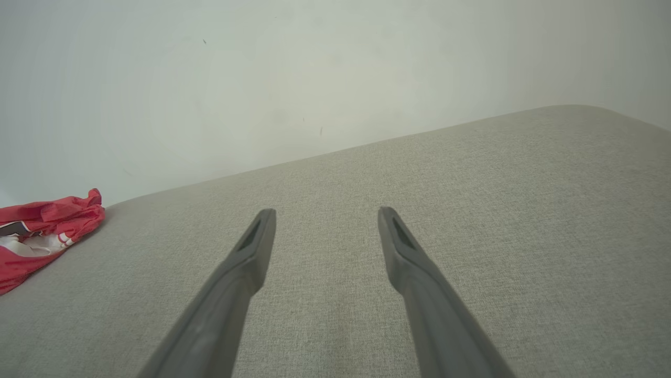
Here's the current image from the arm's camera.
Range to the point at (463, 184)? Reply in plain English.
Looks like 26.6 cm.

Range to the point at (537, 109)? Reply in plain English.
Looks like 41.7 cm.

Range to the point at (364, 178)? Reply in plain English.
Looks like 32.7 cm.

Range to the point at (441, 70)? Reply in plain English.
Looks like 52.0 cm.

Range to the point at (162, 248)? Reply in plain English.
Looks like 31.3 cm.

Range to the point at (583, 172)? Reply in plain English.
Looks like 23.9 cm.

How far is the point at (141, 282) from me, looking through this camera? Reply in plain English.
Approximately 27.4 cm.

